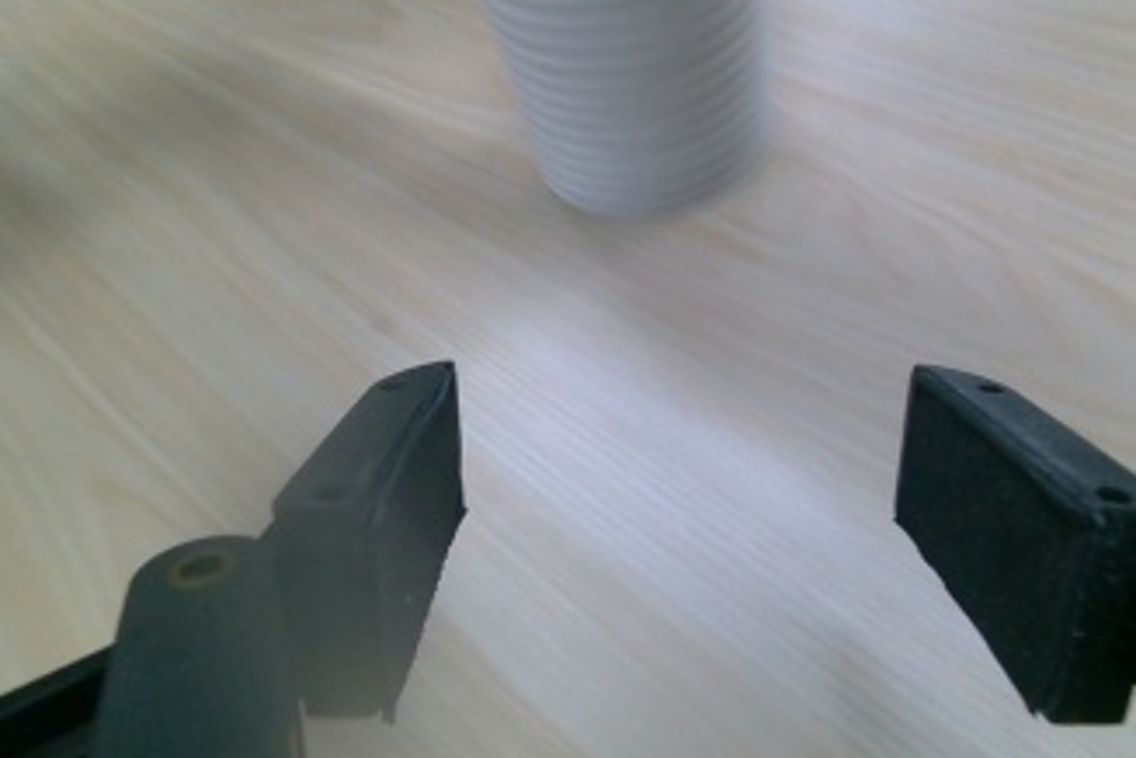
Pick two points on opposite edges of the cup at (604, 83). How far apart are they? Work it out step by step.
Physical span ≈ 6.6 cm
Edges: (515, 83), (766, 83)
Apparent span = 766 - 515 = 251 px
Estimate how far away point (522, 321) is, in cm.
20.1
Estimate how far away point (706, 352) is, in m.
0.184
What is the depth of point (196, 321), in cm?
22.5
